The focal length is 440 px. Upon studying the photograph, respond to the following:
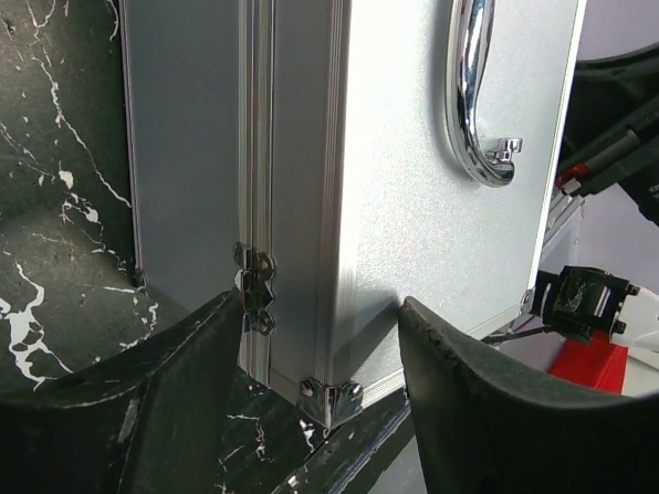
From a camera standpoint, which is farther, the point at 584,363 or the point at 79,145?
the point at 584,363

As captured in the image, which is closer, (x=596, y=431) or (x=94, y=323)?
(x=596, y=431)

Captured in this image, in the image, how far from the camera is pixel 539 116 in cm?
18.9

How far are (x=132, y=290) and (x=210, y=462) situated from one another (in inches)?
6.35

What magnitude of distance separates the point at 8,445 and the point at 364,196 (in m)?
0.10

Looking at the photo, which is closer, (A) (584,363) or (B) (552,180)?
(B) (552,180)

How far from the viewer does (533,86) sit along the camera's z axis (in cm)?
18.0

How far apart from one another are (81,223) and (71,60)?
3.08 inches

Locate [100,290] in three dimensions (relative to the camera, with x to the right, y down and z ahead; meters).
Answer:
(-0.124, 0.023, 0.232)

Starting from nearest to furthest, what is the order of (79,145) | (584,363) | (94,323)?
(79,145) < (94,323) < (584,363)

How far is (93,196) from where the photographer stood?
0.22 meters

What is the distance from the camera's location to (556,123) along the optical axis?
0.666 ft

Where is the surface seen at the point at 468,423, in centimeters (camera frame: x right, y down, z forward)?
(2.4, 3.0, 7.4)

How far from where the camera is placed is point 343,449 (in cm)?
43.2

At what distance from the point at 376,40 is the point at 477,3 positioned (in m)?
0.04

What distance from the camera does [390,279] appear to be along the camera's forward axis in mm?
140

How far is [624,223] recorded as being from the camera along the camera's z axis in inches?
29.18

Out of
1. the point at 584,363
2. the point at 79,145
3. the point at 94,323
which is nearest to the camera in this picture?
the point at 79,145

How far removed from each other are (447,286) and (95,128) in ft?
0.60

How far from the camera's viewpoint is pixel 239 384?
1.037 ft

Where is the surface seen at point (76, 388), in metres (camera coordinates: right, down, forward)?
(-0.040, 0.022, 0.067)

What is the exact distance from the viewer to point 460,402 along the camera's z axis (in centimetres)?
7.8

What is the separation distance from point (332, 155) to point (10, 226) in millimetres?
170
